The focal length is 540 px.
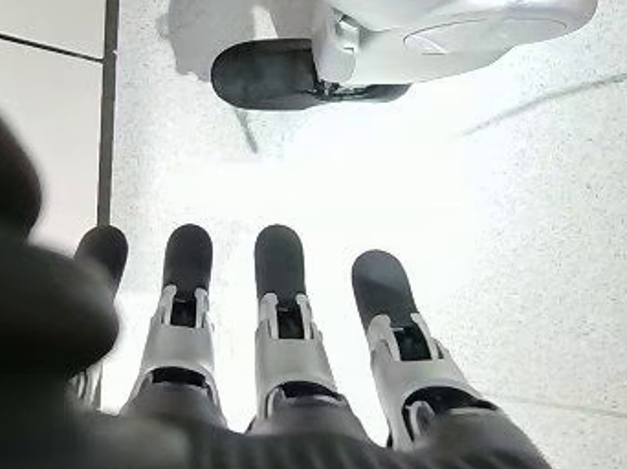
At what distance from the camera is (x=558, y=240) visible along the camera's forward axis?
23.42 inches

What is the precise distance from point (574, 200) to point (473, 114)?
0.122 metres

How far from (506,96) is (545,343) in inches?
9.69

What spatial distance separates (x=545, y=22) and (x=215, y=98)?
370 millimetres

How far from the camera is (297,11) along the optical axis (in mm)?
558

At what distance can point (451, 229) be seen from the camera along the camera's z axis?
60.5cm

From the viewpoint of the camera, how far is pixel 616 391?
1.982 ft

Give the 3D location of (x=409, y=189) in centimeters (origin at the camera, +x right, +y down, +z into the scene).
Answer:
(9.4, -4.6, 59.9)

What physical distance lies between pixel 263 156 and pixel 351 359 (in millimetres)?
249

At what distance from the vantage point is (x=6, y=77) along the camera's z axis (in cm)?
32.8

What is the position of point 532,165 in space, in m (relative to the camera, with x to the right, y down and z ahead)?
(0.202, -0.065, 0.586)

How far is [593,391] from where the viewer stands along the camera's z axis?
60.8cm

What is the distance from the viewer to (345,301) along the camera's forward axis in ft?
2.051

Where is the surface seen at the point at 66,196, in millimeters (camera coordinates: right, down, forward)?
(-205, -32, 427)

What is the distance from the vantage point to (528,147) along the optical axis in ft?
1.917

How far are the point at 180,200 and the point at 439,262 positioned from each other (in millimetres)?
280

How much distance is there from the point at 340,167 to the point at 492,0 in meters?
0.348

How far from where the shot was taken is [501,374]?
0.621 metres
